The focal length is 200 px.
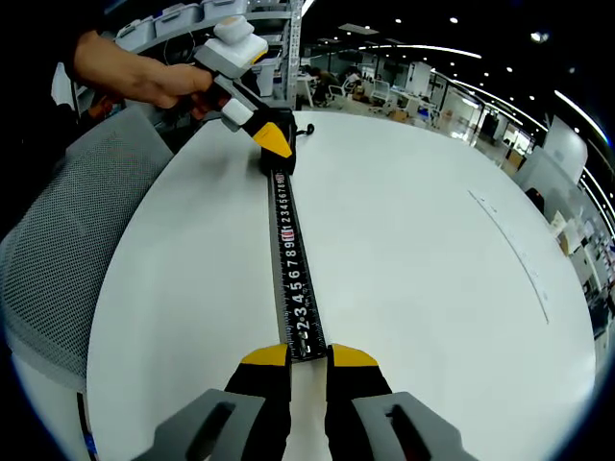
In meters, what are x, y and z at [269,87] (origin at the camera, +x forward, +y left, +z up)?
(0.940, 0.246, 0.948)

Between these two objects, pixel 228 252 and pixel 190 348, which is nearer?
pixel 190 348

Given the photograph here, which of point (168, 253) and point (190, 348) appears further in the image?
point (168, 253)

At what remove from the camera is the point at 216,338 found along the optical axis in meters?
0.127

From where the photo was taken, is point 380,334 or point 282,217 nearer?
point 380,334

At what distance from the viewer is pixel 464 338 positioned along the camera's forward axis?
13.3 centimetres

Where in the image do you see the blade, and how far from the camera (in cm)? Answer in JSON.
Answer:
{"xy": [290, 279], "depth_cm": 14.8}

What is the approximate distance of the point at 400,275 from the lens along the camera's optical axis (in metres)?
0.175

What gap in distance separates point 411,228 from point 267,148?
7.78 inches

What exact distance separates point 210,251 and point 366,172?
0.795 feet

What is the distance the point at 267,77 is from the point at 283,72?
34.2 centimetres

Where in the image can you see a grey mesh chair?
(67, 250)

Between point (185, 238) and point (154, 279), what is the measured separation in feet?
0.182

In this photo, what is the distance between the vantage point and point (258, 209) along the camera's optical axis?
21.6 centimetres

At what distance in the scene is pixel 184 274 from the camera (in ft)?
0.516

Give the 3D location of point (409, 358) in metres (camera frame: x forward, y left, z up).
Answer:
(0.126, -0.077, -0.088)

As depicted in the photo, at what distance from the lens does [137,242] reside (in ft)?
0.571

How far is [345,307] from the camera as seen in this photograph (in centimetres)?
15.2

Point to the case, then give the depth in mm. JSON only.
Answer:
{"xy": [277, 155], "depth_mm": 237}

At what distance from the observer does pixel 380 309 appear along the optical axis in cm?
15.2
